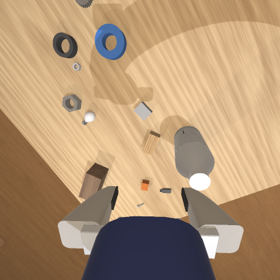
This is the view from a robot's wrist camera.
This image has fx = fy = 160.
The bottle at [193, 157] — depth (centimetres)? Around 25.5 centimetres
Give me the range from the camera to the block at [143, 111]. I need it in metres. Around 0.375 metres
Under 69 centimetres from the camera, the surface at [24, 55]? Yes
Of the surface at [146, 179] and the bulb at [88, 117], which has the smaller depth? The bulb at [88, 117]
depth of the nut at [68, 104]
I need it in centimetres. Around 41.6 centimetres
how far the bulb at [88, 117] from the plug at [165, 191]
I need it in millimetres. Around 292 millimetres
